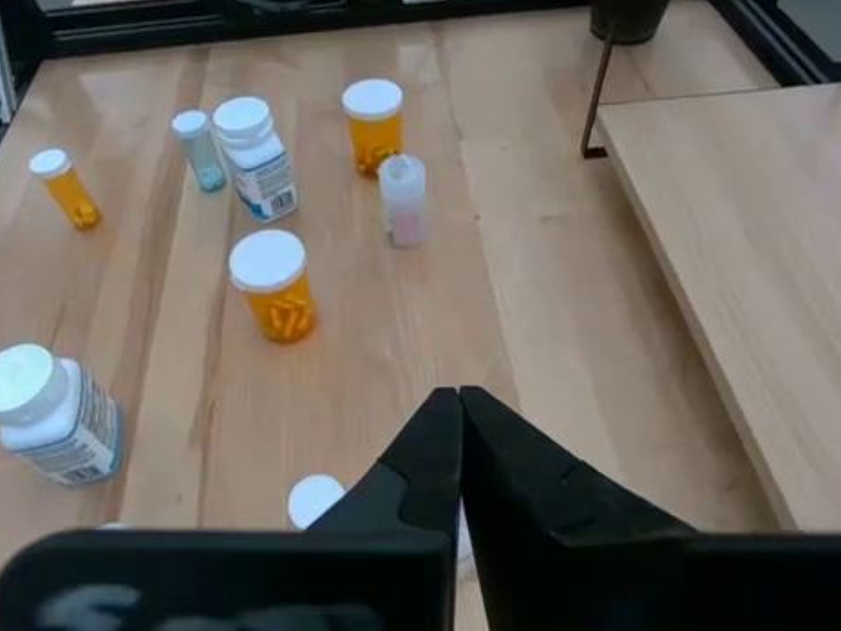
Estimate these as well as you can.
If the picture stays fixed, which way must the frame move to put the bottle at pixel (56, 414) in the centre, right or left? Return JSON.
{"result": "left"}
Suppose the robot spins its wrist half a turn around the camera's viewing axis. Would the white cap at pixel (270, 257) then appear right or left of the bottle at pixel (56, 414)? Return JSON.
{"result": "left"}
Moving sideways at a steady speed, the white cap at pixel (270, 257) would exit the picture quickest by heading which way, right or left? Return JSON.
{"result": "left"}
